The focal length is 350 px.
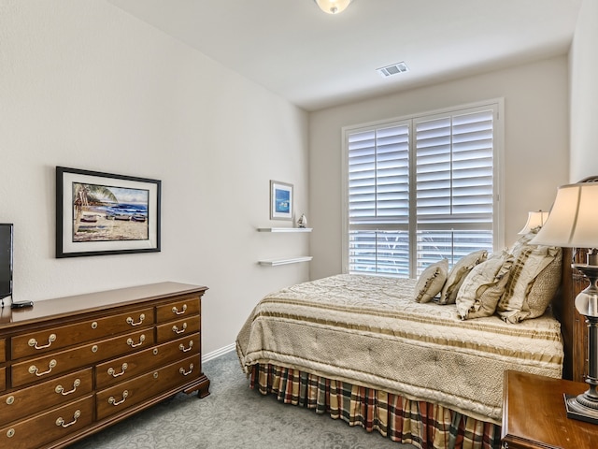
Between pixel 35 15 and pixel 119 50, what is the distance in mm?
537

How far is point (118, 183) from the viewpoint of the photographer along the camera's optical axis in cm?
260

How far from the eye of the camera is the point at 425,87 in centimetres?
408

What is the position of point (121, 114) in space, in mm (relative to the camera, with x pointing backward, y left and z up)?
(-2666, 1358, 842)

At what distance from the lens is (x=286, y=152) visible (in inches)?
178

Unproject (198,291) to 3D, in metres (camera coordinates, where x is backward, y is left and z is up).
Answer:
(-2.60, 0.75, -0.50)

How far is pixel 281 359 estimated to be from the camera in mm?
2461

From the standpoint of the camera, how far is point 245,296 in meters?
3.80

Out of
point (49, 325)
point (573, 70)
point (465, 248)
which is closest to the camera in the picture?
point (49, 325)

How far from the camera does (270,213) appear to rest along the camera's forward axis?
4207 mm

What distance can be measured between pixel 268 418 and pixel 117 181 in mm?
2001

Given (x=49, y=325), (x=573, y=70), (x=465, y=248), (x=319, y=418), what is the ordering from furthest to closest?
(x=465, y=248) > (x=573, y=70) > (x=319, y=418) > (x=49, y=325)

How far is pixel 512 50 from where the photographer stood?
3270 millimetres

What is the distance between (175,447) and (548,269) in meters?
2.32

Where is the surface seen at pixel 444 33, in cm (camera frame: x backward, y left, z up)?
(-295, -123, 162)

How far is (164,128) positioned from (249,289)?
1.87m

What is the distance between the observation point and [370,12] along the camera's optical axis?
267 centimetres

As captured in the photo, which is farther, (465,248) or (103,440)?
(465,248)

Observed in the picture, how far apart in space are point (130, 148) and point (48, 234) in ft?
2.86

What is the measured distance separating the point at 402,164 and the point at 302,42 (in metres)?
1.87

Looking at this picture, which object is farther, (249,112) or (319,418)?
(249,112)

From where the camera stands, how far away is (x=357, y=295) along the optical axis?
8.76 ft

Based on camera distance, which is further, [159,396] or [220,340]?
[220,340]
